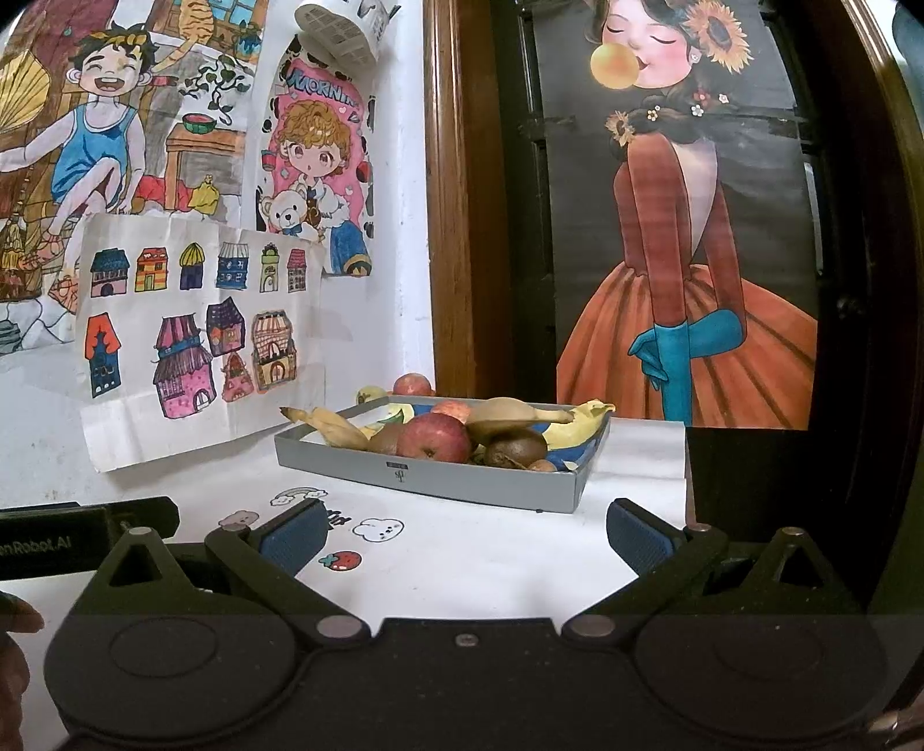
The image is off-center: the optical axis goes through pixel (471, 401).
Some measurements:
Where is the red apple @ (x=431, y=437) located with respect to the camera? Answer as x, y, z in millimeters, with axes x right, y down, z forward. [-32, 35, 390]
